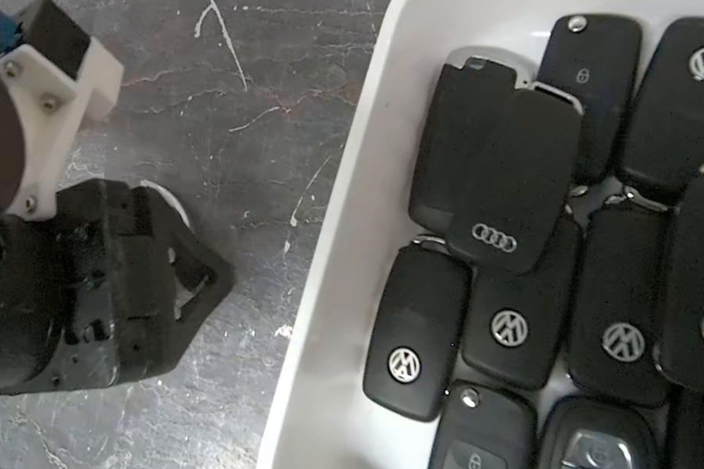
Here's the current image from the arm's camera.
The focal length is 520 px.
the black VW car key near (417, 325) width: 32 mm.
